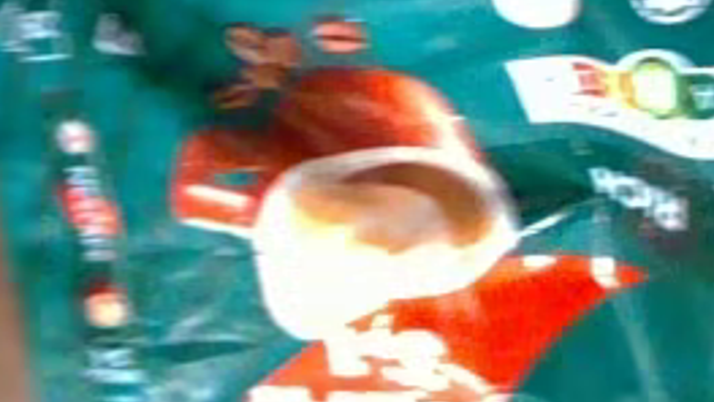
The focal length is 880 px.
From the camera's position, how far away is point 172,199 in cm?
20.3

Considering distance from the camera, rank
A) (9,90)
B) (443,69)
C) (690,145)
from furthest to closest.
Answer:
(9,90) > (443,69) > (690,145)

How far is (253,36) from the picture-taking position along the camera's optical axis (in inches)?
7.49

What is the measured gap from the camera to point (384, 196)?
18.8 centimetres

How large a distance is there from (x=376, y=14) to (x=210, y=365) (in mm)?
95

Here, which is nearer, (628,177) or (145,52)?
(628,177)

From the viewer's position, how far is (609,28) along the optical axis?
151 millimetres

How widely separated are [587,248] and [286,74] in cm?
7.4

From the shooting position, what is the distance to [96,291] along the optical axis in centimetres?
22.3

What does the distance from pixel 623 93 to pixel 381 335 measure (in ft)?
0.264

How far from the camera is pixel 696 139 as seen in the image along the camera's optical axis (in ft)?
0.490

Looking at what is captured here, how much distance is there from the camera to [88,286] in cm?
22.4

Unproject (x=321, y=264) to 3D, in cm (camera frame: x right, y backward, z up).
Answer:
(-0.7, -19.5, -1.4)

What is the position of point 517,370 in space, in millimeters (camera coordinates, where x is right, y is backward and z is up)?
(36, -196, -38)

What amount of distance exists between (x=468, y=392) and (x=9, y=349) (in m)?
0.219

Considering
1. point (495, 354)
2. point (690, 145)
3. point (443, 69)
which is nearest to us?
point (690, 145)

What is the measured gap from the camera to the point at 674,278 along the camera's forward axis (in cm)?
16.9

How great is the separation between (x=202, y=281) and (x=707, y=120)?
0.119m

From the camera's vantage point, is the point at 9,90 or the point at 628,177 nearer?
the point at 628,177

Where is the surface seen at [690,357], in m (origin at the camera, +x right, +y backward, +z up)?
(0.067, -0.172, -0.032)

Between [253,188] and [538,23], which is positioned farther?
[253,188]

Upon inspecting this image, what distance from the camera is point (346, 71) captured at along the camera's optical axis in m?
0.185

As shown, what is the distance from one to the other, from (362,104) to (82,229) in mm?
78
